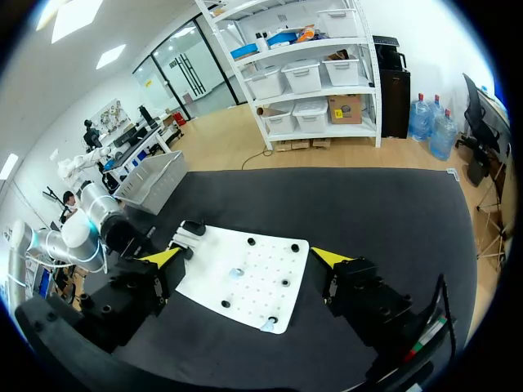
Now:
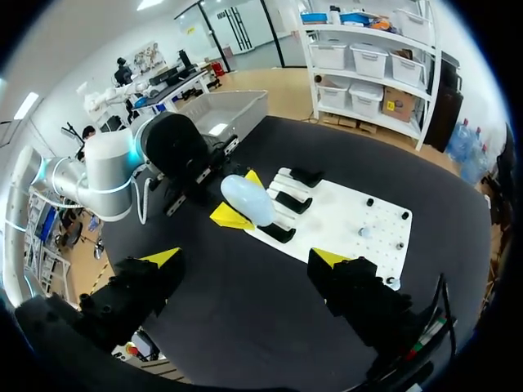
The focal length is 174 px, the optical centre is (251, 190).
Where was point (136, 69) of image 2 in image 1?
[104, 129]
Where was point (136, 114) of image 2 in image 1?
[109, 176]
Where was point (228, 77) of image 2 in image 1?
[190, 125]
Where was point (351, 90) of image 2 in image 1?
[295, 111]
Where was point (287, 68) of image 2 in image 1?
[241, 104]
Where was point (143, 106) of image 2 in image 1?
[111, 169]
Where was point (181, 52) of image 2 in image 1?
[141, 108]
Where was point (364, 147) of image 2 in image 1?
[261, 181]
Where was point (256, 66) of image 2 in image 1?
[213, 109]
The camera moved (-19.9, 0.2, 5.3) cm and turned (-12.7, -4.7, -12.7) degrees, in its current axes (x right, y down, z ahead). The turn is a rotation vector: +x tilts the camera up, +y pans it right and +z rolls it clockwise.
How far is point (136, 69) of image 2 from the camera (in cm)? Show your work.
Same point in image 1: (104, 129)
Lens distortion: too large to triangulate
Depth by eye: about 270.5 cm
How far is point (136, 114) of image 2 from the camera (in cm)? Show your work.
Same point in image 1: (109, 176)
Lens distortion: too large to triangulate
Depth by eye: about 238.3 cm
